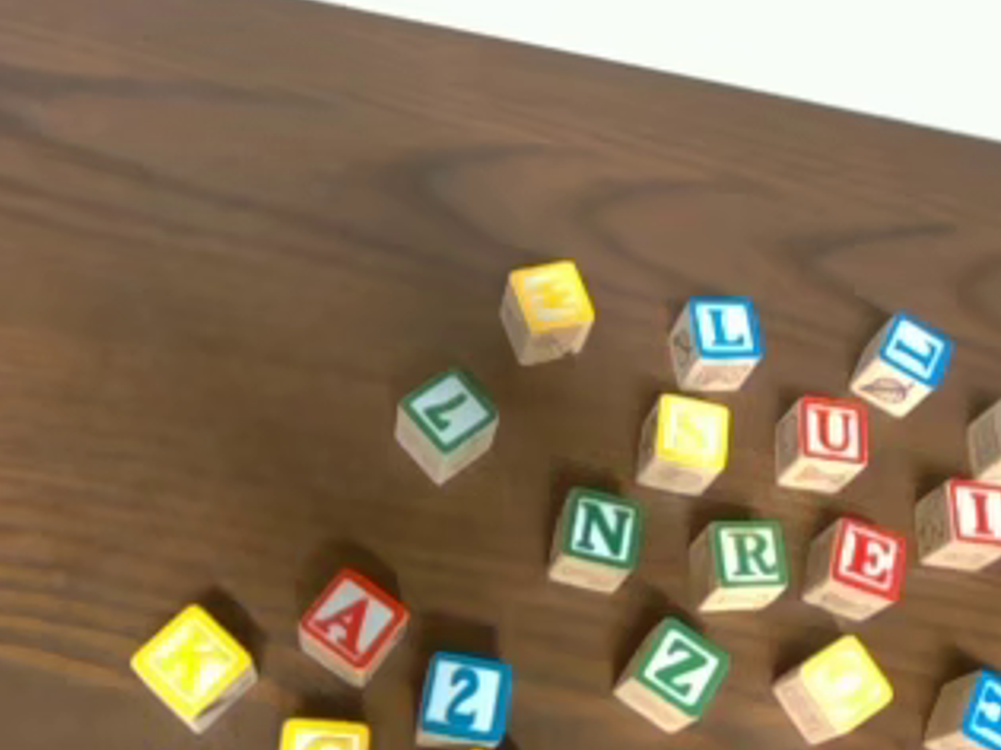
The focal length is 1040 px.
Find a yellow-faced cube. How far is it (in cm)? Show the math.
Pixel: (834, 691)
Edges: (793, 718), (875, 664)
Span in the image = √((875 - 793)² + (718 - 664)²) = 98 px
Physical span ≈ 3.9 cm
Depth = focal length × physical span / span in the image = 1040 × 3.9 / 98 = 41.4 cm
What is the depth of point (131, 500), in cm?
40.6
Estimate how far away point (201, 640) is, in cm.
36.2
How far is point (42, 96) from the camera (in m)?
0.465
